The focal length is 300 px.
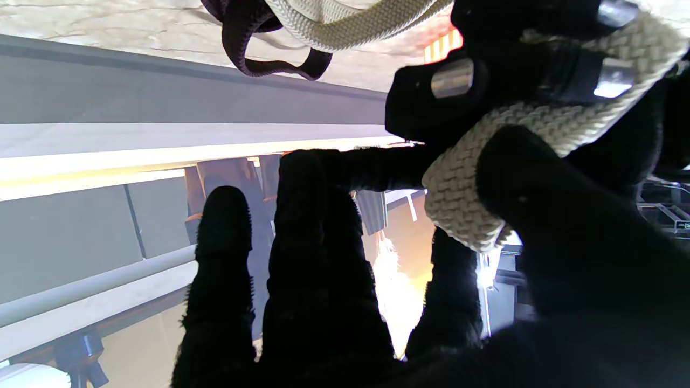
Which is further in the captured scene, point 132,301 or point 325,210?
point 132,301

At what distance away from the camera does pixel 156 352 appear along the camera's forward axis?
1.052ft

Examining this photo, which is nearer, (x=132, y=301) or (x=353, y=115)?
(x=132, y=301)

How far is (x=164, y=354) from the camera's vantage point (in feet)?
1.070

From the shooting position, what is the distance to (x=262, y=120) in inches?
18.93

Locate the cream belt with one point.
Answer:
(457,184)

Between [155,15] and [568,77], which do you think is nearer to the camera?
[568,77]

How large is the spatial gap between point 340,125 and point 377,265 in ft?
1.073

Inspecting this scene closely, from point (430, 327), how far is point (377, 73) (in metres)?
0.561

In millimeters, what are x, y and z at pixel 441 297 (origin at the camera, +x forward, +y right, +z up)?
(110, 36, -39)

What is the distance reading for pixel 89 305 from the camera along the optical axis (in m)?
0.286

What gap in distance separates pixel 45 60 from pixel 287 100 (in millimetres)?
314

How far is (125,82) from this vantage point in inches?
13.47

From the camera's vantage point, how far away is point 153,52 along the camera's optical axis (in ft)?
1.153

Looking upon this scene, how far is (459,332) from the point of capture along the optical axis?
0.099 metres

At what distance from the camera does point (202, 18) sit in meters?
0.290

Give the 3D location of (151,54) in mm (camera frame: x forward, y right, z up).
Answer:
(358, -237, 171)

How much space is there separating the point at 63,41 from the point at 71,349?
0.306 metres
